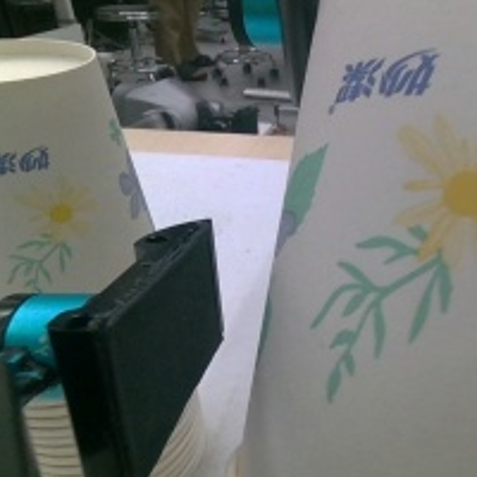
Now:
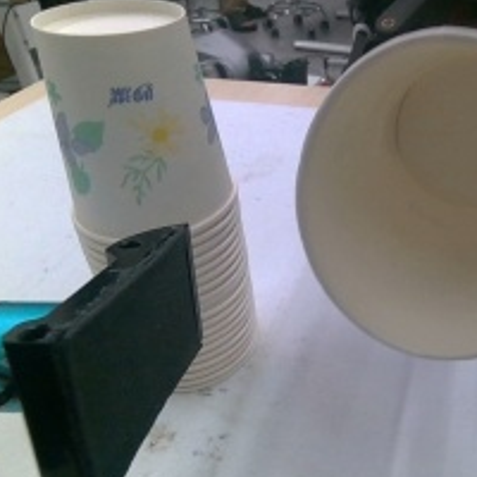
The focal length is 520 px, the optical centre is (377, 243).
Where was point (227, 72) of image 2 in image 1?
[175, 122]
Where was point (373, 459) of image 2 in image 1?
out of view
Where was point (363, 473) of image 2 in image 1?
out of view
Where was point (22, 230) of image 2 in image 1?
out of view
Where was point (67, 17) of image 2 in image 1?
out of view
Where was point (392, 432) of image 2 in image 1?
out of view
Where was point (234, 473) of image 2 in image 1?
out of view
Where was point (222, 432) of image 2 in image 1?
out of view
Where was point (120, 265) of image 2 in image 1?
on the gripper
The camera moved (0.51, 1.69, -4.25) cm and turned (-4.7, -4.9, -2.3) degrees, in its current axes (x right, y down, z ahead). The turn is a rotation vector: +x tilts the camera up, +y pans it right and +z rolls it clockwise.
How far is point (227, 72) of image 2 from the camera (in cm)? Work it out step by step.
In image 1: (175, 122)
Lens distortion: small
With the camera's turn undone = (175, 122) rotated by (4.7, 4.9, 2.3) degrees = (226, 73)
Disparity in x = 226 - 227 = -1 px, too small to triangulate
Depth ≈ 207.2 cm
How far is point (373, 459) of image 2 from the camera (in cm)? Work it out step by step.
In image 1: out of view, so can't triangulate
Depth ≈ 24.7 cm
